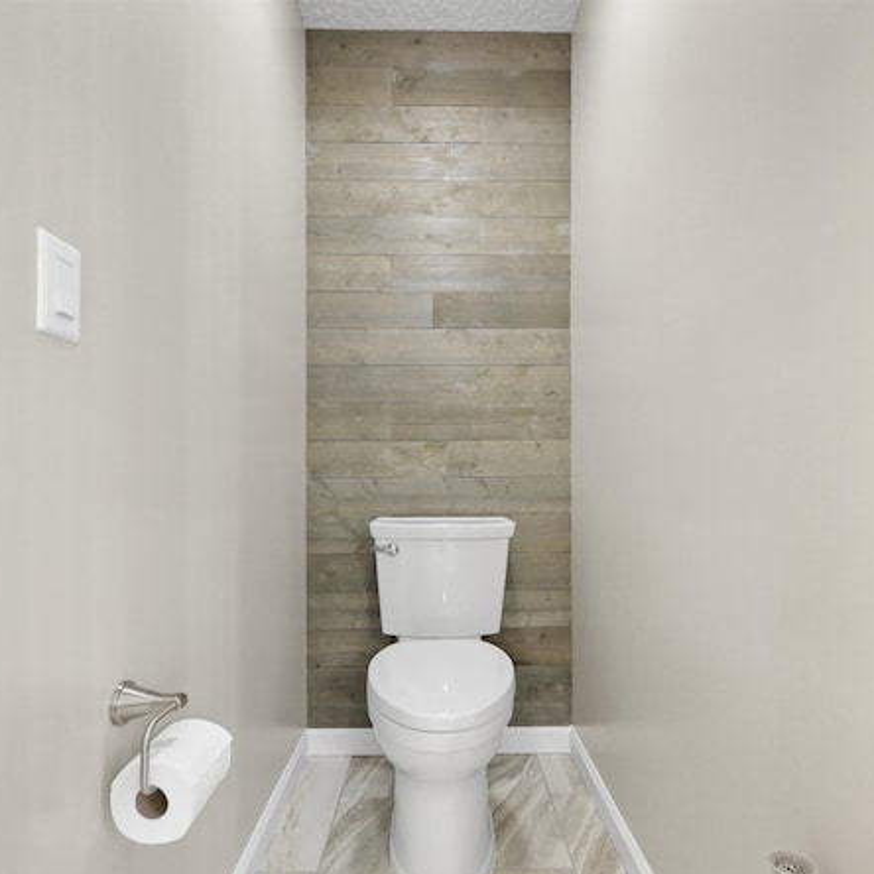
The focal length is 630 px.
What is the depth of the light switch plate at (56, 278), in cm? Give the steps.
Opposite edges: (59, 237), (59, 338)
Actual size ≈ 11.7 cm
Size in the image = 338 - 237 = 101 px
Distance = focal length · actual size / size in the image = 630 · 11.7 / 101 = 73.0 cm
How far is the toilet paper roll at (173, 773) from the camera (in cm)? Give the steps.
Opposite edges: (208, 720), (128, 840)
Actual size ≈ 18.8 cm
Size in the image = √((208 - 128)² + (840 - 720)²) = 144 px
Distance = focal length · actual size / size in the image = 630 · 18.8 / 144 = 82.2 cm
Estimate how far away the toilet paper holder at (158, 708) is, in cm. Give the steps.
Opposite edges: (180, 692), (140, 795)
Actual size ≈ 15.5 cm
Size in the image = √((180 - 140)² + (795 - 692)²) = 110 px
Distance = focal length · actual size / size in the image = 630 · 15.5 / 110 = 88.8 cm
